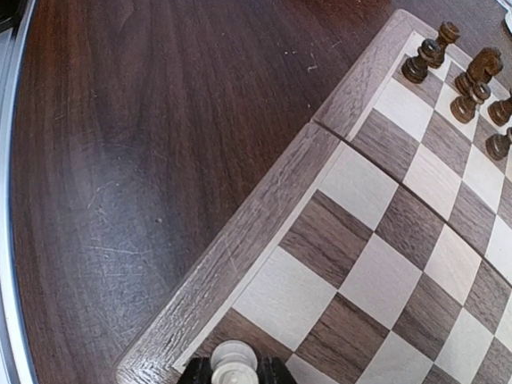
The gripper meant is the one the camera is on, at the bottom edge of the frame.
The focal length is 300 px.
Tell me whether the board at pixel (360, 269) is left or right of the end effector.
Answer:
right
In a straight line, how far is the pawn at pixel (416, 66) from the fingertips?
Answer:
6.9 inches
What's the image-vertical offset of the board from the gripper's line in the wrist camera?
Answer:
0.7 inches up
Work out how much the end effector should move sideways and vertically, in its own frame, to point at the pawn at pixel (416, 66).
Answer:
4.0 inches right / 4.2 inches up
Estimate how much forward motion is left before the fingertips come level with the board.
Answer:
1.3 inches
